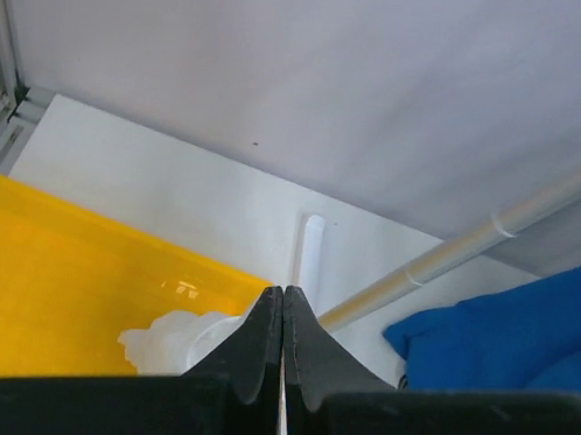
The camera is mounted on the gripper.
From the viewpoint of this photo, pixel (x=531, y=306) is 55.7 cm away.
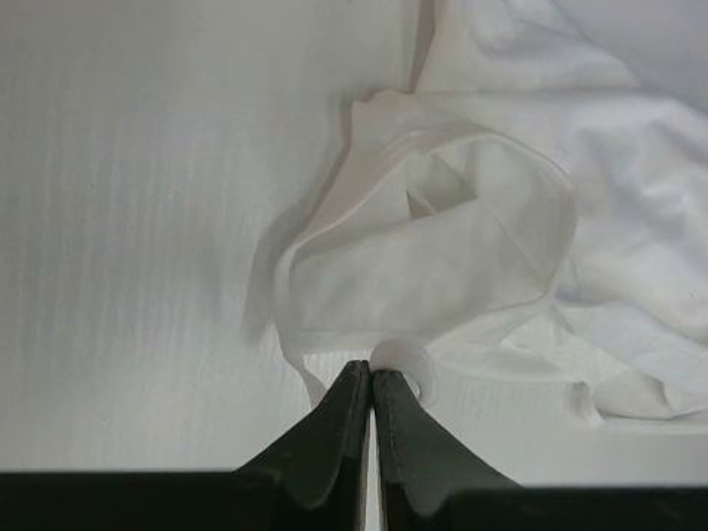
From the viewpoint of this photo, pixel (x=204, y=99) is 18.4 cm away.
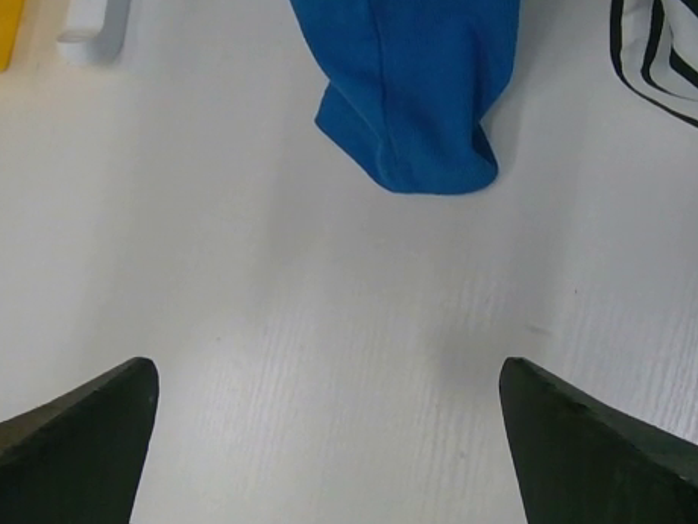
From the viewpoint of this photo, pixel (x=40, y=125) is 40.9 cm away.
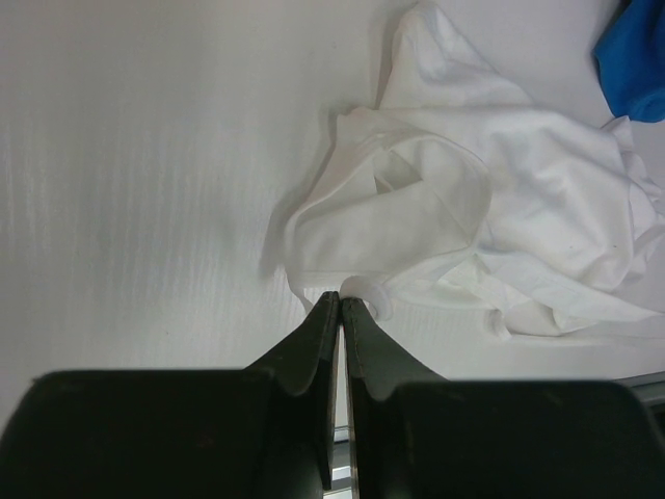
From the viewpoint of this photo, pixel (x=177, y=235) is 18.7 cm away.
